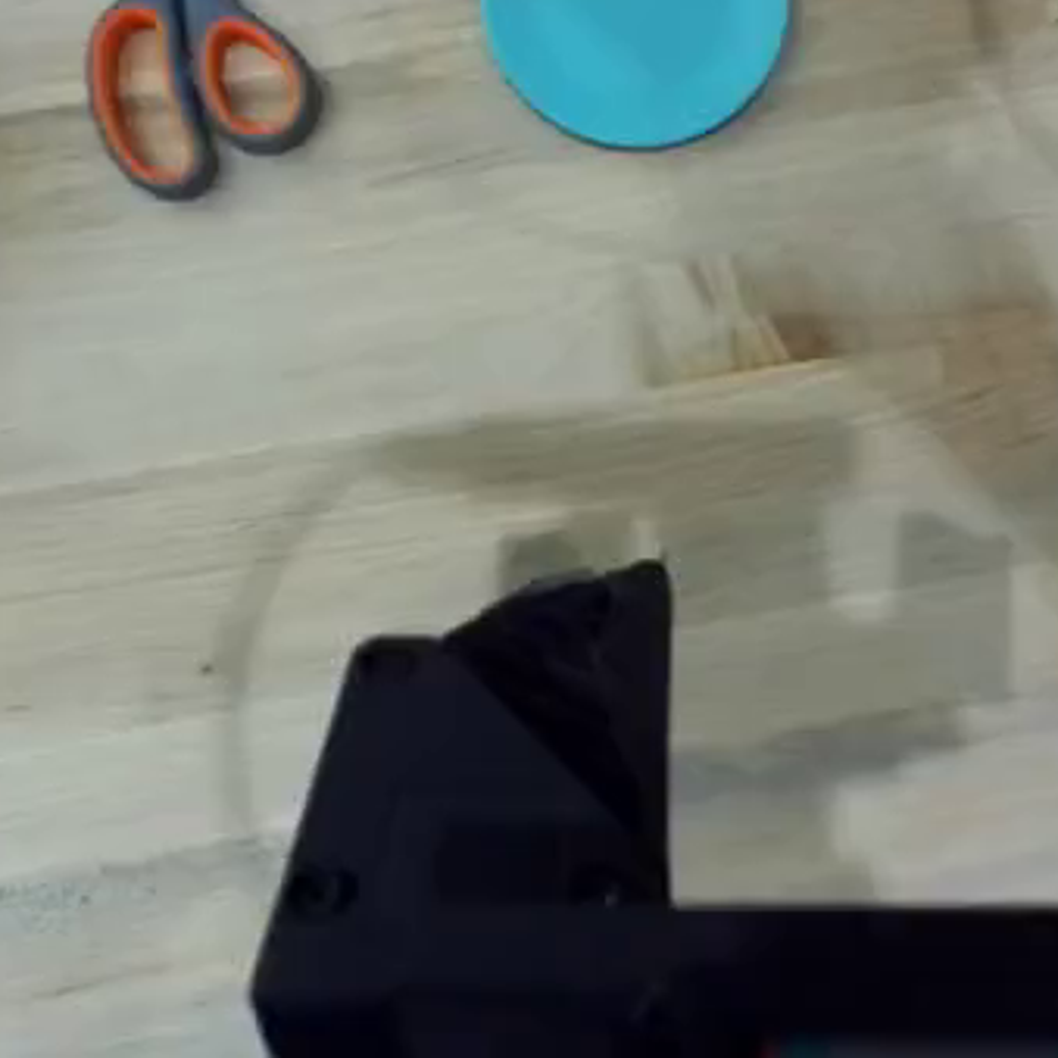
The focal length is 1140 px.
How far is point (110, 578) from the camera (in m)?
0.416
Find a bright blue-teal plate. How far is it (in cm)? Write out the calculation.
Position in the image: (635, 17)
Edge pixels: (491, 42), (781, 42)
Size in pixels = 781 − 491 = 290 px
Physical size ≈ 10.8 cm
Depth = focal length × physical size ÷ size in pixels = 1140 × 10.8 ÷ 290 = 42.5 cm
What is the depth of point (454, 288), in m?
0.426
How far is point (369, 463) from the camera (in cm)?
42.3
